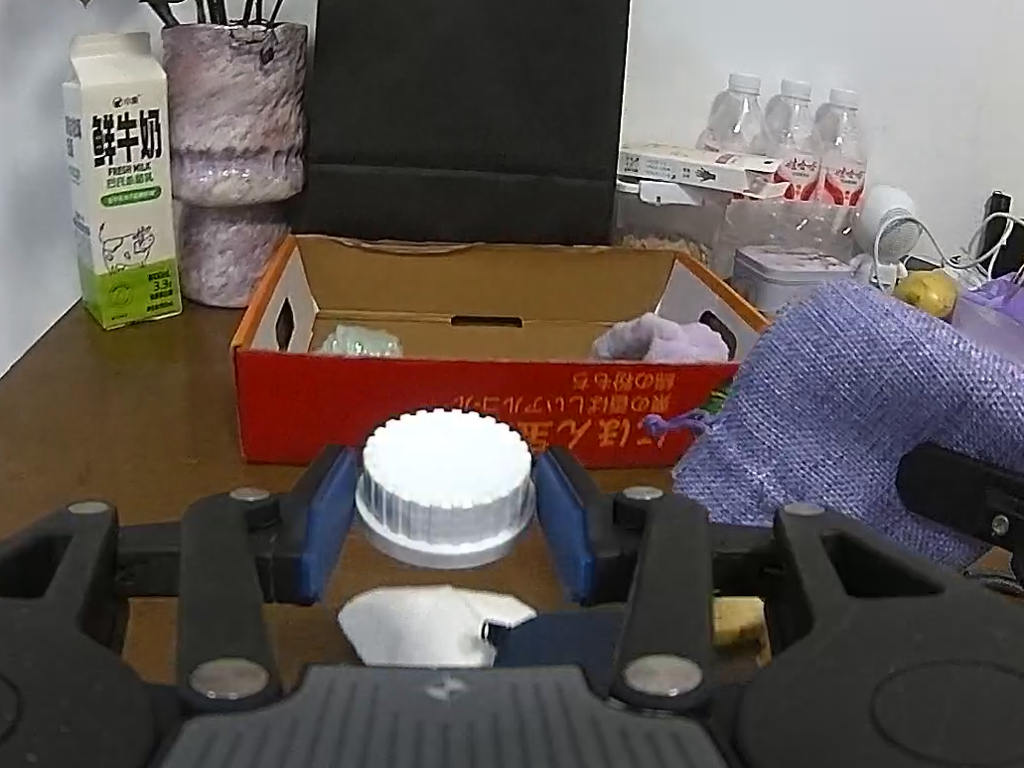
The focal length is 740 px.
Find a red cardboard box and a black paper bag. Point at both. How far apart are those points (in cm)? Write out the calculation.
Red cardboard box: at (499, 328), depth ≈ 60.8 cm
Black paper bag: at (465, 85), depth ≈ 57.8 cm
Difference across the image ≈ 19.6 cm
Depth difference = 60.8 - 57.8 = 3.0 cm
Total distance = √(difference across the image² + depth difference²) = √(19.6² + 3.0²) = 19.8 cm
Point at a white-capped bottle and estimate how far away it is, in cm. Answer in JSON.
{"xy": [736, 112], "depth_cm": 68.3}
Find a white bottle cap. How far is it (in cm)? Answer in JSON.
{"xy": [443, 485], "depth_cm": 14.6}
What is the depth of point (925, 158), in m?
0.730
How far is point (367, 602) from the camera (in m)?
0.276
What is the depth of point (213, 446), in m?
0.415
